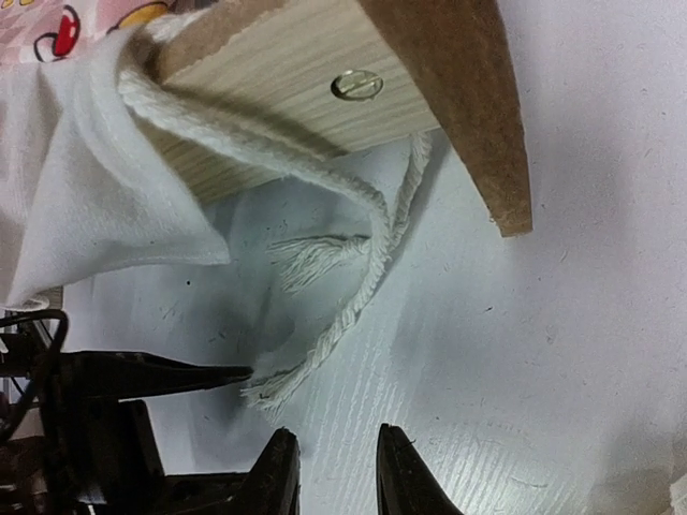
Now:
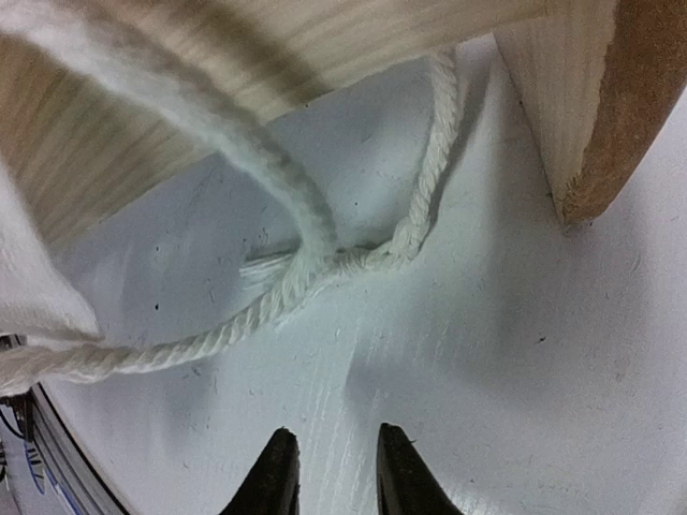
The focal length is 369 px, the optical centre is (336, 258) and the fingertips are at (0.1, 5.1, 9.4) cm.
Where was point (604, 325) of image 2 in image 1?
[537, 300]
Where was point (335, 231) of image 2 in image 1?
[340, 224]
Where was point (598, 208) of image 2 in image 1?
[523, 227]
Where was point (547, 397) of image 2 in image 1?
[494, 354]
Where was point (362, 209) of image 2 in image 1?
[361, 208]
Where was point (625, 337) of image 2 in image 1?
[553, 309]
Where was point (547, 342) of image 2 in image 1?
[494, 311]
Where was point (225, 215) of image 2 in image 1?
[252, 208]
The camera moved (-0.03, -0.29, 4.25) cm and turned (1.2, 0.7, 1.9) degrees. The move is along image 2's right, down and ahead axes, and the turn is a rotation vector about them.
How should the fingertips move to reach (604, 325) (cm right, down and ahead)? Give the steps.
In image 1: (537, 300)
Lens distortion: too large to triangulate
Depth ≈ 8.6 cm
Right of the camera ≈ 7.7 cm
Down from the camera ≈ 1.9 cm
Offset = (right, down, depth) - fingertips = (7.7, 1.9, 8.6) - (0.1, 5.1, 9.4) = (7.6, -3.2, -0.8) cm
Between the fingers? no
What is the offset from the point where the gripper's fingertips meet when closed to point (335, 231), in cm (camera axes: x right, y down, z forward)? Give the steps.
In image 1: (340, 224)
Lens distortion: small
Without the rotation = (340, 224) rotated by (-1.2, -0.7, -1.9) degrees = (334, 232)
Parallax in x = 334 - 335 = -1 px, too small to triangulate
Depth ≈ 13.5 cm
Right of the camera = (x - centre x) · depth / focal length = (335 - 336) · 13.5 / 369 = 0.0 cm
Down from the camera = (y - centre y) · depth / focal length = (231 - 258) · 13.5 / 369 = -1.0 cm
Offset = (right, down, depth) - fingertips = (0.0, -1.0, 13.5) - (0.1, 5.1, 9.4) = (-0.1, -6.1, 4.1) cm
Between the fingers? no
